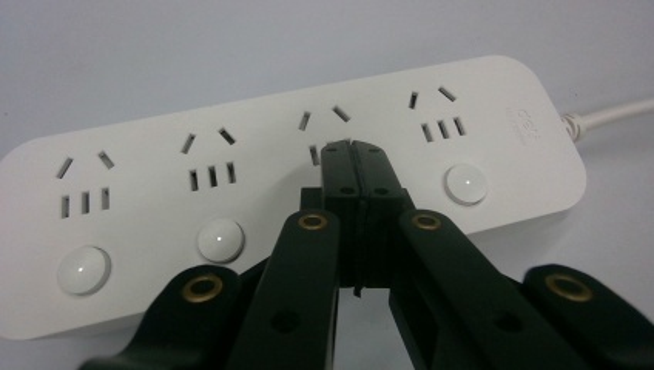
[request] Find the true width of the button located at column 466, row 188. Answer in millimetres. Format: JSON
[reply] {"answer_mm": 15}
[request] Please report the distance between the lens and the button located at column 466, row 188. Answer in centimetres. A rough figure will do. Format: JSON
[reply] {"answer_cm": 11}
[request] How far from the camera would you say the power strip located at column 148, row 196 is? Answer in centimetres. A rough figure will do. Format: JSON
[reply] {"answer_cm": 11}
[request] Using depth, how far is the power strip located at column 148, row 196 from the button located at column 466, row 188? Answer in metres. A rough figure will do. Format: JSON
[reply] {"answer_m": 0.11}
